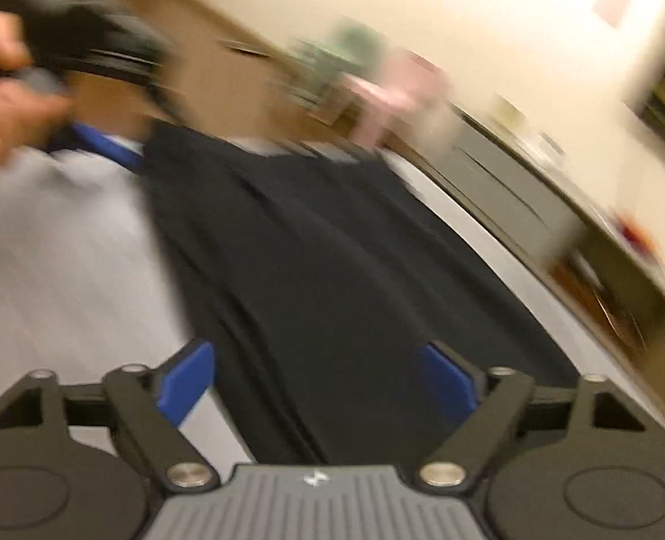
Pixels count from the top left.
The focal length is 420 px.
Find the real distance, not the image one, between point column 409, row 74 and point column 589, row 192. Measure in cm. ~111.4cm.
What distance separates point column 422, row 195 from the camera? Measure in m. ~0.545m.
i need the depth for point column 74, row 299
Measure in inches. ~8.7in.
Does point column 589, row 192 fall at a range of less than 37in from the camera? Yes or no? No.
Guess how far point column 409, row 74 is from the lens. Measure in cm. ~207.7cm.
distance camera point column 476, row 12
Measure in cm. ~174.4cm.
